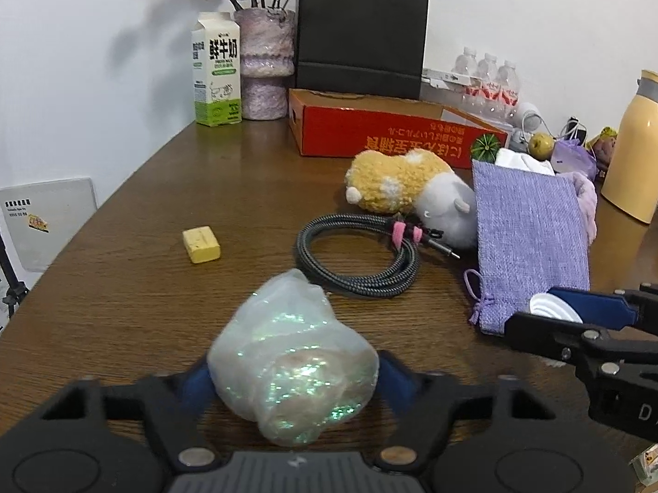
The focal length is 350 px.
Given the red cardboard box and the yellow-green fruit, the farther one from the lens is the yellow-green fruit.
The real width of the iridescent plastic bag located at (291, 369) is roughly 49mm.
